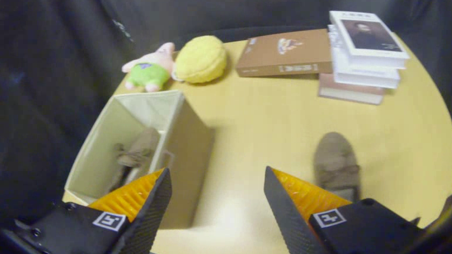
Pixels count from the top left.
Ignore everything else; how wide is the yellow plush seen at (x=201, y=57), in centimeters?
I'd put it at 15 centimeters.
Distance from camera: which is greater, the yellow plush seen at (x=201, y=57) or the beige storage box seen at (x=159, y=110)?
My answer is the yellow plush.
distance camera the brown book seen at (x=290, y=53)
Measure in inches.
Close to 19 inches.
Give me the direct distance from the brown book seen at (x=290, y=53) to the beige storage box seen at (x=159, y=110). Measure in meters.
roughly 0.37 meters
